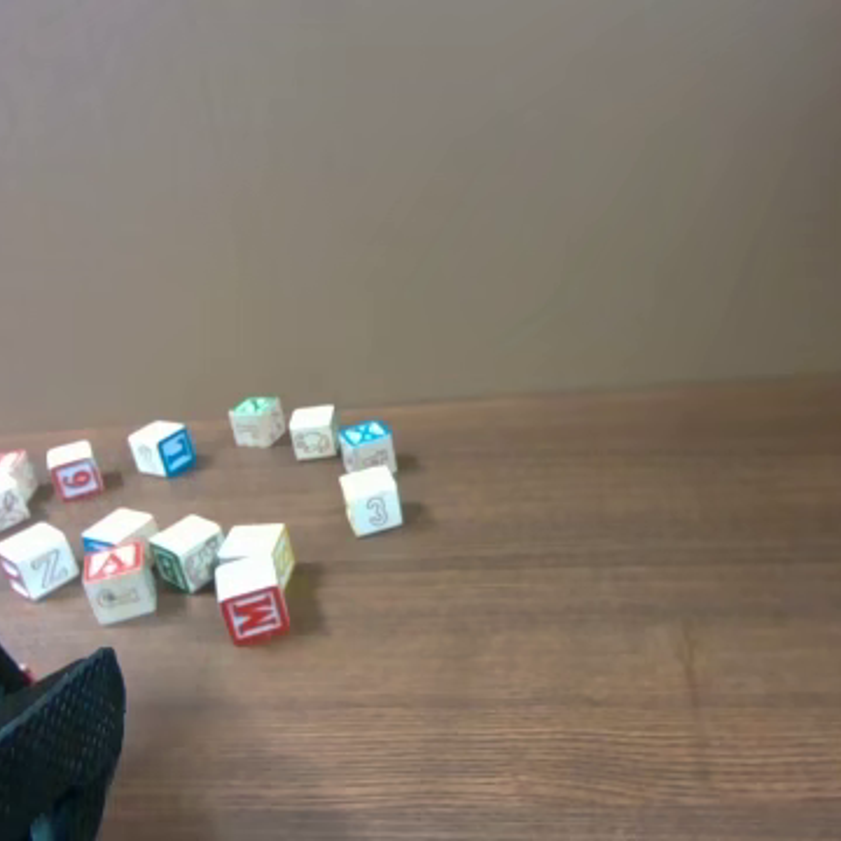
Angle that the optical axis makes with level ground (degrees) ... 25°
